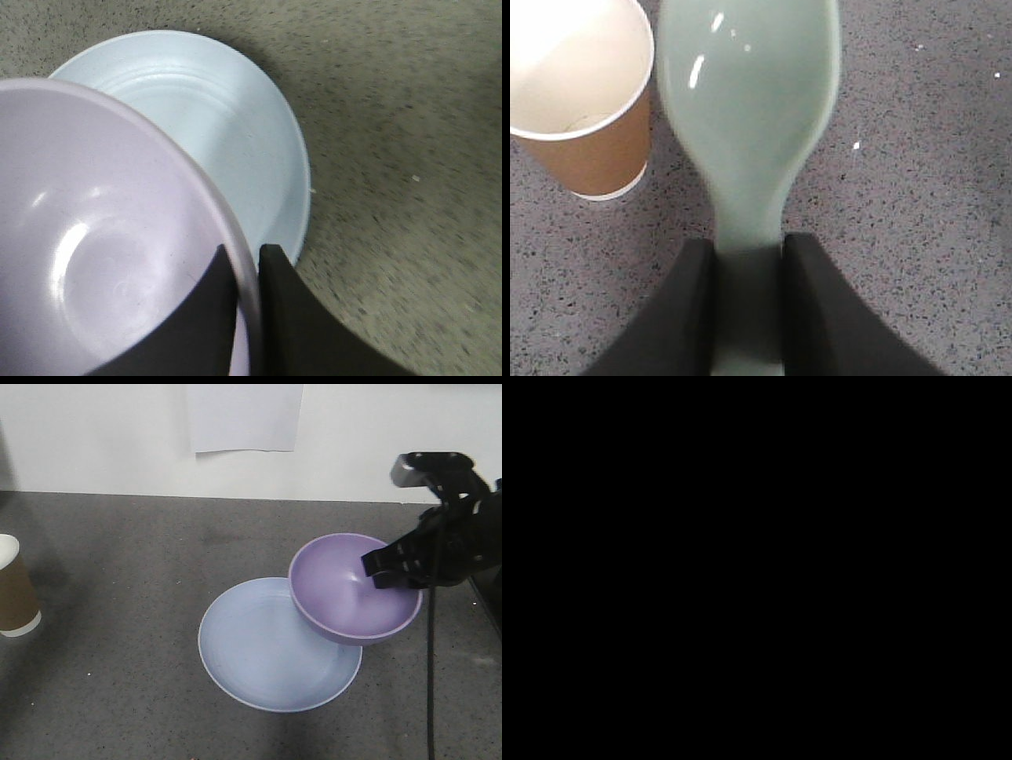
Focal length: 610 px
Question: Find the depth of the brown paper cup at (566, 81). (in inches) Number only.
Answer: 13.5

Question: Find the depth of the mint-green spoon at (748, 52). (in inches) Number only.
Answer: 5.5

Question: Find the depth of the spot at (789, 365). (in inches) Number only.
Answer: 4.3

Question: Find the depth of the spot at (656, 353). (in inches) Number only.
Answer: 3.2

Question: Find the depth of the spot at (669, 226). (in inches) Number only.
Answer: 14.8

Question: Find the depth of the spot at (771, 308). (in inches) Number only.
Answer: 4.5

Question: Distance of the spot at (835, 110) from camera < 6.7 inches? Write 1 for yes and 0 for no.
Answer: 0

